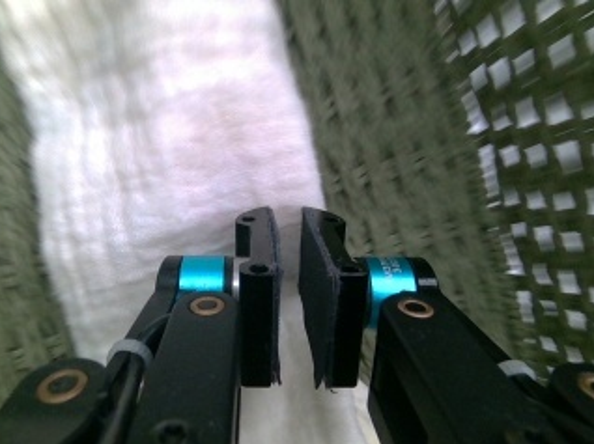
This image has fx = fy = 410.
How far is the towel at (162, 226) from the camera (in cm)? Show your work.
Actual size ≈ 8.9 cm
Endpoints: (43, 254), (319, 190)
Size in pixels = √((319 - 43)² + (254 - 190)²) = 283 px
Distance from the camera = focal length × actual size / size in pixels = 410 × 8.9 / 283 = 12.9 cm
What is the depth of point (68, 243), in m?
0.12
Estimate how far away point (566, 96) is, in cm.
10.4
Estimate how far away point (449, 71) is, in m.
0.14
